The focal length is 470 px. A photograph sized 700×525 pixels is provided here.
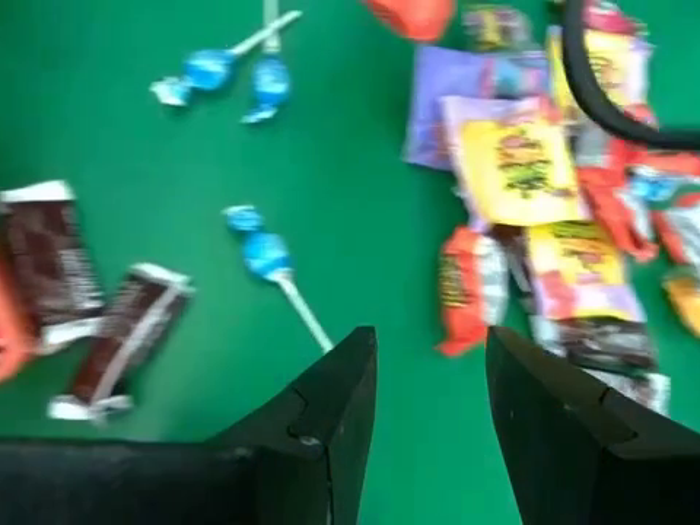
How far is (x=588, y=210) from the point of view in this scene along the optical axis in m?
0.276

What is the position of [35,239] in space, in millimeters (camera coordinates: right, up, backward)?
(-142, 10, -218)

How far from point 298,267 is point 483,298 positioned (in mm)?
99

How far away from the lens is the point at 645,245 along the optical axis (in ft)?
0.904

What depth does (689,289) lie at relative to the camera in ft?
0.919

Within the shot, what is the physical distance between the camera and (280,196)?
10.19 inches

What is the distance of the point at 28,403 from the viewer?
0.214 metres

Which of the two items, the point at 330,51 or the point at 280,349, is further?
the point at 330,51

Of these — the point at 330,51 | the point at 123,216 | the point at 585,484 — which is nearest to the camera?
the point at 585,484

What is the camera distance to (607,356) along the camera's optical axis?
26.1 centimetres

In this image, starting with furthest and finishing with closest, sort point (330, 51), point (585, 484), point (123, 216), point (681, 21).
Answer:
point (681, 21) > point (330, 51) > point (123, 216) > point (585, 484)

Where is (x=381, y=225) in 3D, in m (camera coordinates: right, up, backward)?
(0.018, 0.021, -0.267)

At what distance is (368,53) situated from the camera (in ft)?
0.954

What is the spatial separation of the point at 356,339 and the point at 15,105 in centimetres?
24.1

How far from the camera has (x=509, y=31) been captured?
29.3cm

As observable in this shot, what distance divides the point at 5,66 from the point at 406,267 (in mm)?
230

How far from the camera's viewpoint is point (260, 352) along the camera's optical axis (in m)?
0.239

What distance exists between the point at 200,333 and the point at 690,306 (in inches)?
11.24

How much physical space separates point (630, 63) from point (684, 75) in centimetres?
6.7

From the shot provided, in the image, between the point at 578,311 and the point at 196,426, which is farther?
the point at 578,311

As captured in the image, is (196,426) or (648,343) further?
(648,343)

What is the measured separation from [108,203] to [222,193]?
55 mm

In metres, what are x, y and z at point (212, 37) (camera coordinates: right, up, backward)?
(-0.078, 0.128, -0.272)
